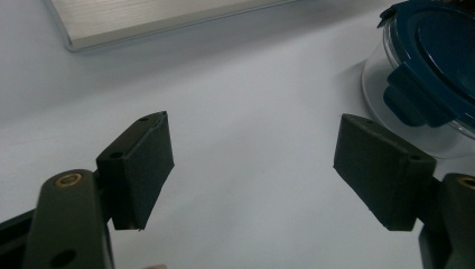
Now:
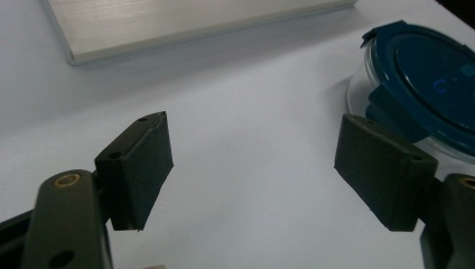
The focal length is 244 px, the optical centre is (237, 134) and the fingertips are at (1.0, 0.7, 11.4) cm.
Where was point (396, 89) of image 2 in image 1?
[418, 68]
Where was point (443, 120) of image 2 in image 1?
[470, 102]
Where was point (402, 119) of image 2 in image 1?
[425, 101]
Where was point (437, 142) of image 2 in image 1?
[463, 126]
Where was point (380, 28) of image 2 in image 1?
[401, 4]
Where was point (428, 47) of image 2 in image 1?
[453, 24]
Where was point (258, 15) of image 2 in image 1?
out of view
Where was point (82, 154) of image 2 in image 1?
[83, 144]
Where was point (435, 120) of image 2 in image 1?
[462, 102]
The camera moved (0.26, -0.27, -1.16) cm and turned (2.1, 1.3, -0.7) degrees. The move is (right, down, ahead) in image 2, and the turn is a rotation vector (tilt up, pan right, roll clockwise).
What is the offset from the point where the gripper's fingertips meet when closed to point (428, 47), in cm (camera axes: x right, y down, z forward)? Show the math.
Same point in image 1: (453, 24)
Lens distortion: small
With the camera's turn undone = (453, 24) rotated by (-2.1, -1.3, 0.7) degrees = (441, 39)
Disparity in x = 441 - 428 = 13 px
Pixels from centre = 441 - 237 = 204 px
Depth = (focal length * move right - pixels from centre * move ahead) / disparity = (244 * 0.26 - 204 * (-1.16)) / 13 = (63.44 - (-236.64)) / 13 = 300.08 / 13 = 23.1 cm
Right of the camera ≈ 18.3 cm
Down from the camera ≈ -8.3 cm
From the fingertips = (right, down, depth) - fingertips = (18.3, -8.3, 23.1) - (1.0, 0.7, 11.4) = (17.3, -9.0, 11.7) cm
Between the fingers? no
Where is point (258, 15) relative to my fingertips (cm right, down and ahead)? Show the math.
Same point in image 1: out of view, so can't triangulate
Estimated depth ≈ 28.3 cm
Right of the camera ≈ 2.4 cm
Down from the camera ≈ -14.0 cm
From the fingertips = (right, down, depth) - fingertips = (2.4, -14.0, 28.3) - (1.0, 0.7, 11.4) = (1.4, -14.7, 16.9) cm
Between the fingers? no
